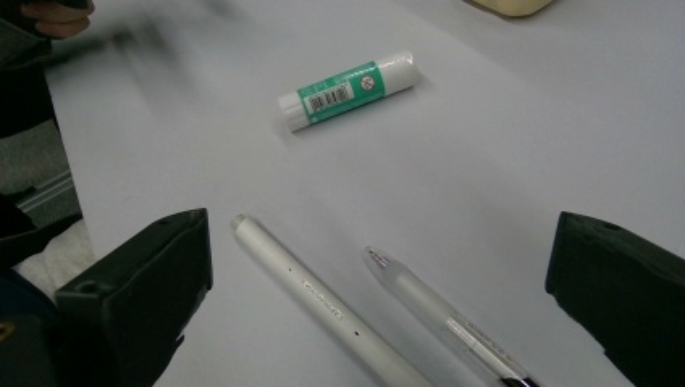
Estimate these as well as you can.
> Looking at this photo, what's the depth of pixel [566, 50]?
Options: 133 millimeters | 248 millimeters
248 millimeters
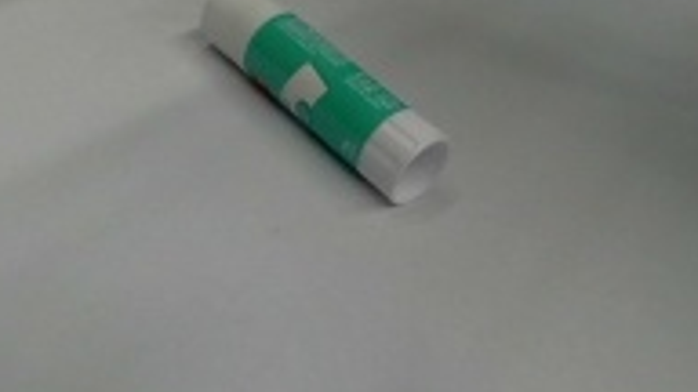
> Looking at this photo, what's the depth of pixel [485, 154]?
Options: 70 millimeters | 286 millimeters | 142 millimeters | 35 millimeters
286 millimeters
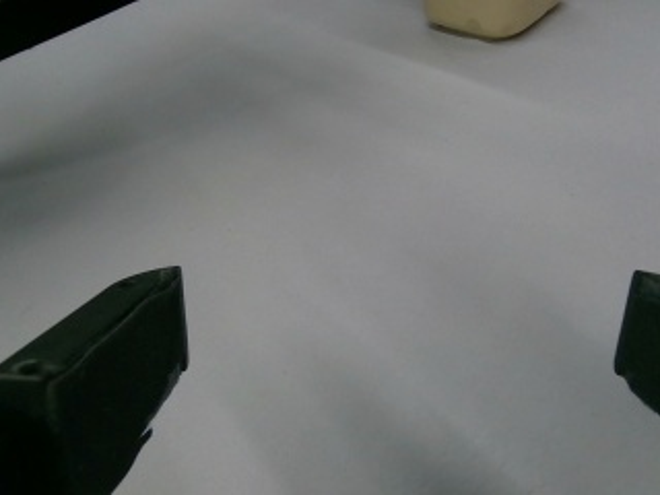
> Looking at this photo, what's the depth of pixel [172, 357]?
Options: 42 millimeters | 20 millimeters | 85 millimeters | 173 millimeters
85 millimeters
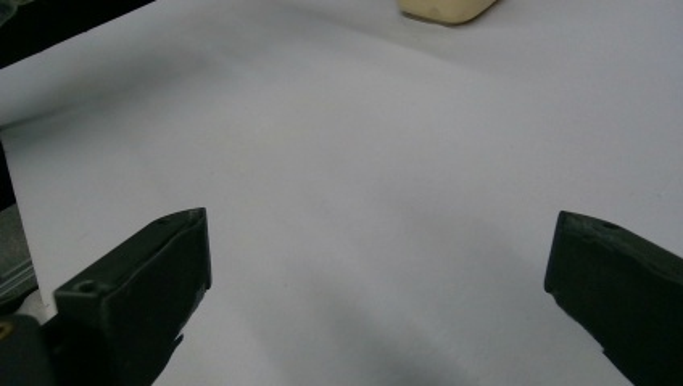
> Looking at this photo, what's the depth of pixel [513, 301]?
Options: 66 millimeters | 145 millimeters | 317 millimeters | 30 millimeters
145 millimeters
